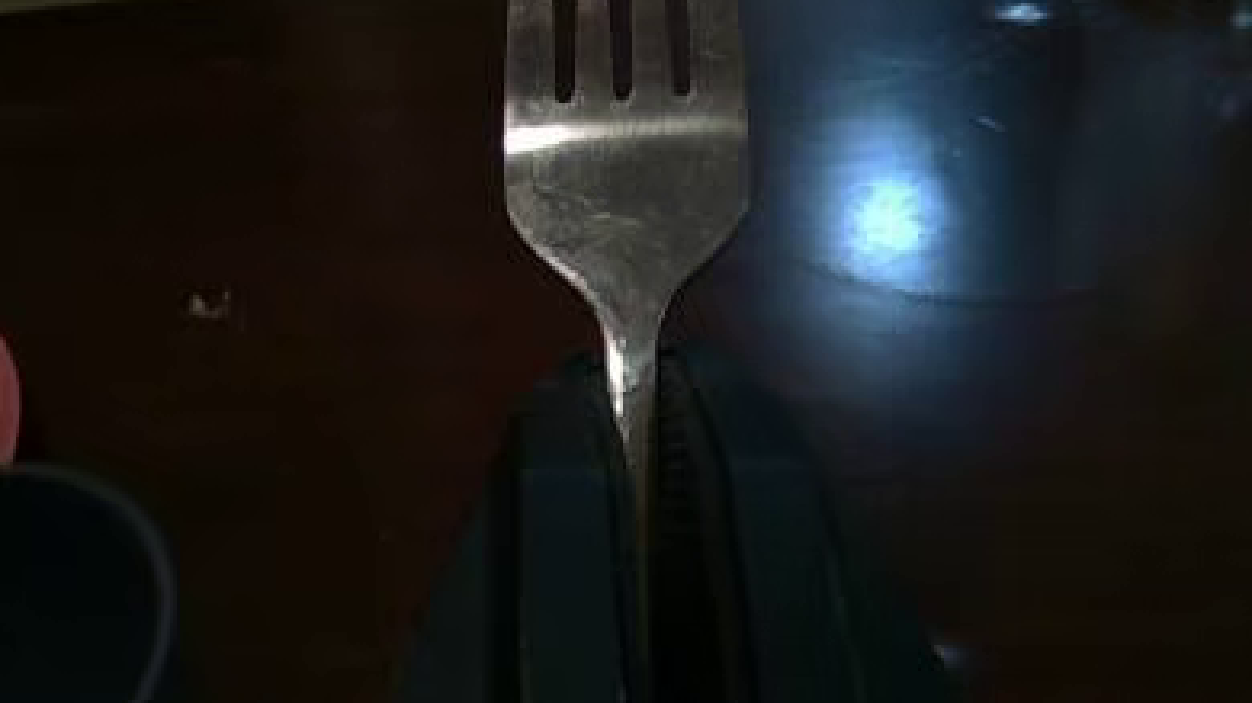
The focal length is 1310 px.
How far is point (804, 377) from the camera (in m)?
0.324
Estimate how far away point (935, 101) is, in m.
0.429
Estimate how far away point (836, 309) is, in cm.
34.4
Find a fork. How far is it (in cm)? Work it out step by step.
Pixel: (627, 181)
Endpoints: (512, 221), (739, 221)
Apparent size = 739 - 512 = 227 px
Physical size ≈ 2.1 cm
Distance = focal length * physical size / apparent size = 1310 * 2.1 / 227 = 12.1 cm
